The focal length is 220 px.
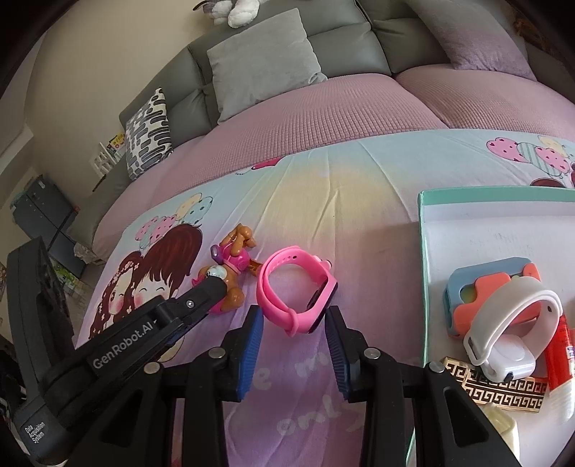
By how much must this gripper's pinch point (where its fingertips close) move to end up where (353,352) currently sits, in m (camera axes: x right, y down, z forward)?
(0.024, 0.003, -0.050)

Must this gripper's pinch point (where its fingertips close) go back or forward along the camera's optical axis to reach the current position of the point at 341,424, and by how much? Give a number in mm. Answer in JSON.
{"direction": "back", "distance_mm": 29}

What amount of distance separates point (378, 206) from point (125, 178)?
4.875ft

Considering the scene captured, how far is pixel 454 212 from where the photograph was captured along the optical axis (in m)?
0.13

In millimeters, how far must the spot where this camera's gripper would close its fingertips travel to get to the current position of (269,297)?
18

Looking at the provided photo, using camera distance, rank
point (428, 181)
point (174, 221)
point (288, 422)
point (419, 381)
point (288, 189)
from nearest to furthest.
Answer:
point (419, 381)
point (288, 422)
point (428, 181)
point (288, 189)
point (174, 221)

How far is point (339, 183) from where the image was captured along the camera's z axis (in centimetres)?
21.0

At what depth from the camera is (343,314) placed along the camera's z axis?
0.14 metres

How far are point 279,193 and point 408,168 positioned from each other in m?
0.14

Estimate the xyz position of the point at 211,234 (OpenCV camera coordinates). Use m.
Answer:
(-0.096, -0.023, 0.251)

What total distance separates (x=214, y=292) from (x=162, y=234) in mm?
239

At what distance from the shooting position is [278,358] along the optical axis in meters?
0.14

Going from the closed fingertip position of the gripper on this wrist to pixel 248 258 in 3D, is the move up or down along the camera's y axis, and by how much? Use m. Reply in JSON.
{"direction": "up", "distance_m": 0.032}

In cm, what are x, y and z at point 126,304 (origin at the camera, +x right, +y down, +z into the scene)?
(-24.9, 7.6, 25.9)

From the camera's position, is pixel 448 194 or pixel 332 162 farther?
pixel 332 162

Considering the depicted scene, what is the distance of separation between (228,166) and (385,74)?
670mm

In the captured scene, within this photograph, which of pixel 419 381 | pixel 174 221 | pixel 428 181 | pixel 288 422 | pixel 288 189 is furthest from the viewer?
pixel 174 221

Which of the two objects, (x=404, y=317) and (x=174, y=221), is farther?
(x=174, y=221)

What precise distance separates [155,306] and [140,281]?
25.2 cm

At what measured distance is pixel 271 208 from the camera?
0.23 meters

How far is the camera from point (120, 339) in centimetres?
6.3

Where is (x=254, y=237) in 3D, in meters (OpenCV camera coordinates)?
(-0.036, -0.016, 0.216)

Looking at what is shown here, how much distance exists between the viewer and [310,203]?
21.2cm

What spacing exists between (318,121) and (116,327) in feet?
1.33

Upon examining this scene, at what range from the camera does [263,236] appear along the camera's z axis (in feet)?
0.69

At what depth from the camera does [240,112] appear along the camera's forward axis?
24.51 inches
